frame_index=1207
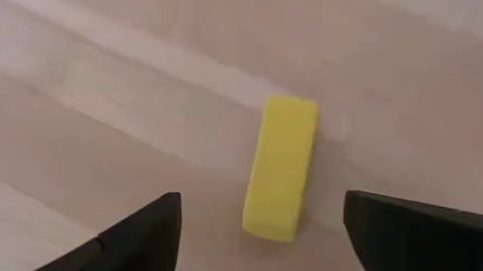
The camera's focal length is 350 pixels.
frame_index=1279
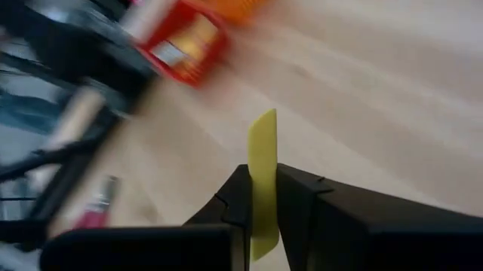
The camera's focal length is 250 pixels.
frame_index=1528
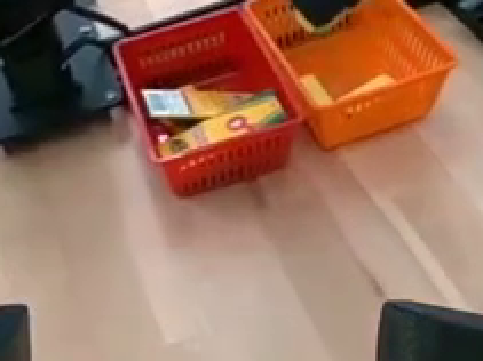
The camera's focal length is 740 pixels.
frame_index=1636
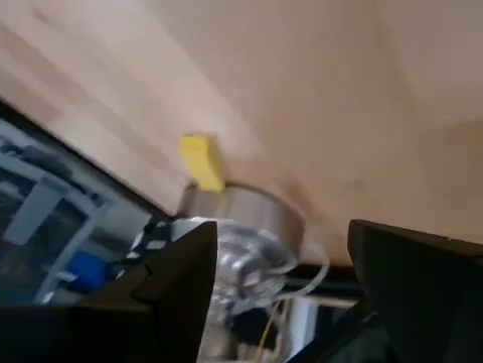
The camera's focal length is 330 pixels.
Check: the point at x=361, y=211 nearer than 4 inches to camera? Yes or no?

no

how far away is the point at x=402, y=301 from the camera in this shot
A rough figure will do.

3 inches

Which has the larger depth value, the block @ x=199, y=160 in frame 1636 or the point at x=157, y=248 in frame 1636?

the point at x=157, y=248 in frame 1636

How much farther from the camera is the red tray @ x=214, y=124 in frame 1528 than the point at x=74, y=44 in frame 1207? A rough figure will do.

16 inches

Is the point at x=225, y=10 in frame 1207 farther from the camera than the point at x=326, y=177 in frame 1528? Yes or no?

no

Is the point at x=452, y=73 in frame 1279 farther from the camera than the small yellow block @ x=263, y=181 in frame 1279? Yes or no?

yes

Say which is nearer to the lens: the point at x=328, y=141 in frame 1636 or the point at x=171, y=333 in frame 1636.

the point at x=171, y=333 in frame 1636

